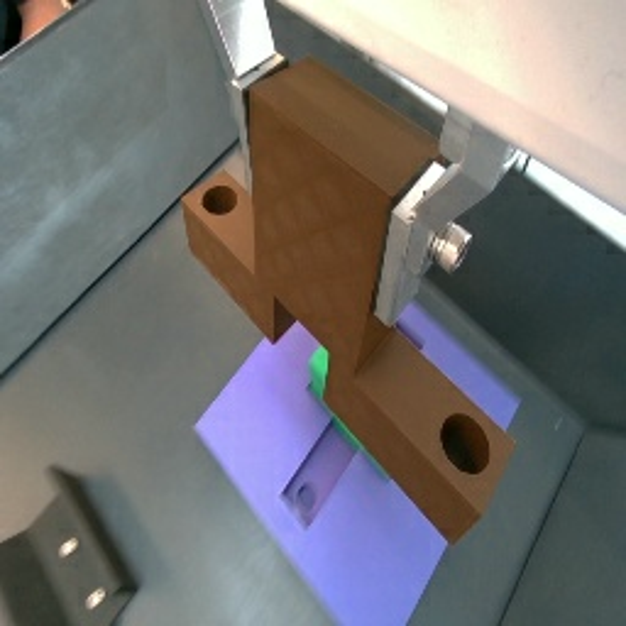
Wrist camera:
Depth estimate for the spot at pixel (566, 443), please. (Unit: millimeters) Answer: 414 mm
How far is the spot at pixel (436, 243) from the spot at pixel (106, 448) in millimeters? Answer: 434 mm
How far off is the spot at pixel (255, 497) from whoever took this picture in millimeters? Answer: 353 mm
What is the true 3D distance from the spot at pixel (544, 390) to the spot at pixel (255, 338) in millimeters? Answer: 340 mm
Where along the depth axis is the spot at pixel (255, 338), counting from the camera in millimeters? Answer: 469 mm
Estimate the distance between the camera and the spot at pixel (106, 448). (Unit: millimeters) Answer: 428 mm
